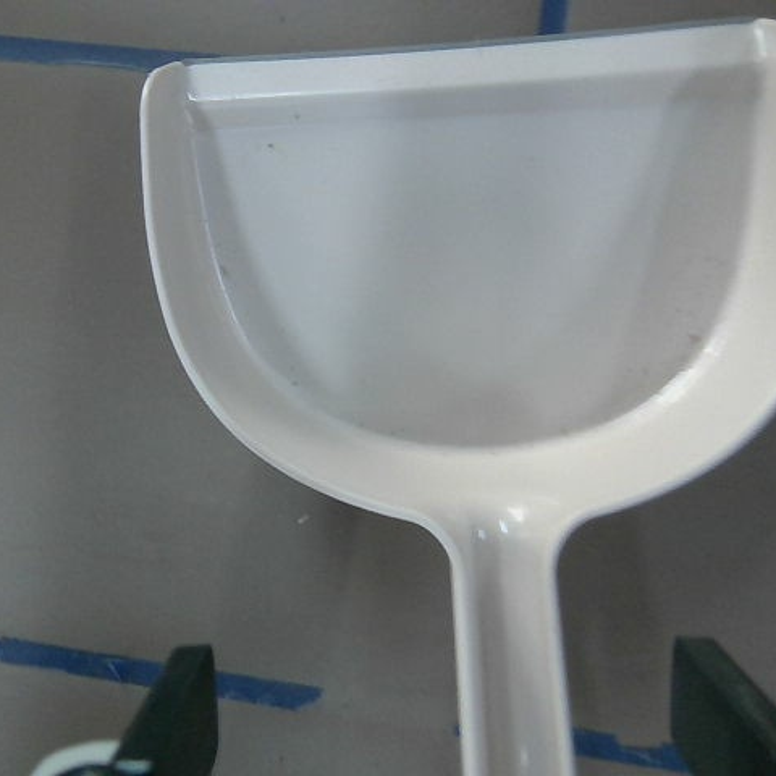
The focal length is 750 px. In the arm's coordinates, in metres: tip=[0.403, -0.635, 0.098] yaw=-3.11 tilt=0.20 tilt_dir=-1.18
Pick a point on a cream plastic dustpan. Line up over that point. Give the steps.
Cream plastic dustpan: pixel (495, 286)
Going straight down, the gripper lands at: (438, 573)
Offset right in the image ≈ 0.022 m
Offset up in the image ≈ 0.098 m
Image right, in the arm's axes = (cos(yaw), sin(yaw)) = (cos(-3.11), sin(-3.11)) = (-1.000, -0.032)
Image up, in the arm's axes = (-sin(yaw), cos(yaw)) = (0.032, -1.000)
Move = offset right × image right + offset up × image up = 0.022 × (-1.000, -0.032) + 0.098 × (0.032, -1.000) = (-0.019, -0.099) m
New position = tip + move = (0.403, -0.635) + (-0.019, -0.099) = (0.384, -0.734) m
Length of the move = √((-0.019)² + (-0.099)²) = 0.101 m
Lined up before the move (within 0.02 m)? 0.101 ≥ 0.02, so no
